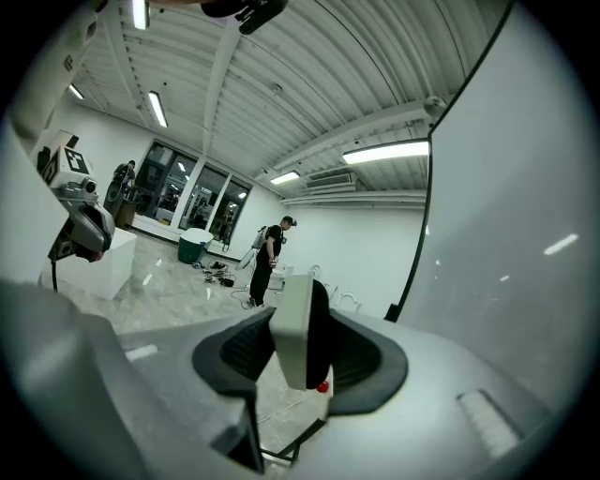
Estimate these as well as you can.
point [337, 250] camera distance = 10ft
point [353, 232] distance from viewpoint = 10ft
measured distance point [411, 307] to point [337, 250] = 10ft
camera depth of point [374, 124] = 4ft
point [224, 138] camera depth = 9ft
true distance point [402, 212] to point [374, 124] = 6ft
